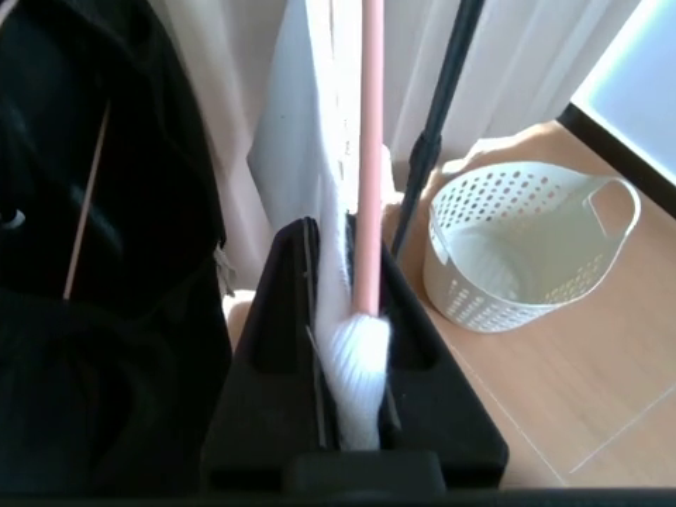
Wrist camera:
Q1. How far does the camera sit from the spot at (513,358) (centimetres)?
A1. 128 centimetres

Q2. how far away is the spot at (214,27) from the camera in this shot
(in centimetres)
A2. 57 centimetres

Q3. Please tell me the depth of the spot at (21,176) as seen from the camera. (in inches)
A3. 10 inches

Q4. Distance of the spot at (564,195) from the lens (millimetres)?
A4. 1196 millimetres

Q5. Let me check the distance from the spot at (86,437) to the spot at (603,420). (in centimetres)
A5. 129 centimetres

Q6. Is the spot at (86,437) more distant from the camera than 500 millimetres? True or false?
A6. false

